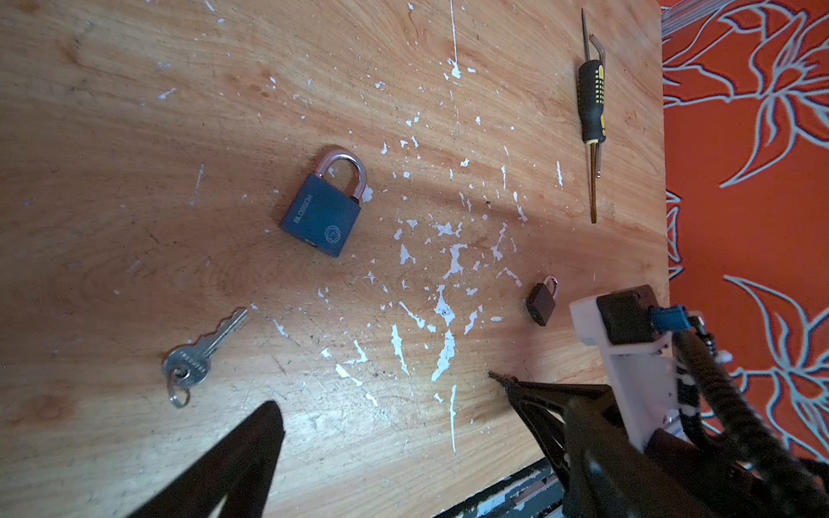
Input: A shout from the camera bounces off each object. Which of the larger blue-grey padlock near column 320, row 216 or the brown padlock near column 542, row 301 sends its echo back slower?
Output: the brown padlock
Input: A scan reads the image's pixels row by row starting from the top. Which does it reach first, the brown padlock near column 542, row 301 or the larger blue-grey padlock near column 320, row 216?
Output: the larger blue-grey padlock
Input: To crop this photo so the brown padlock near column 542, row 301 is cut out but the larger blue-grey padlock near column 320, row 216 stays in, which side should be trimmed: left or right?
Output: right
Input: In a left-right mirrored copy of the photo, which side of the larger blue-grey padlock near column 320, row 216 is the brown padlock near column 542, row 301 on, left or right?
Output: left
Input: In top-left-origin pixel coordinates, is the y of the brown padlock near column 542, row 301 minus the y of the larger blue-grey padlock near column 320, row 216 negative or positive?
Output: positive
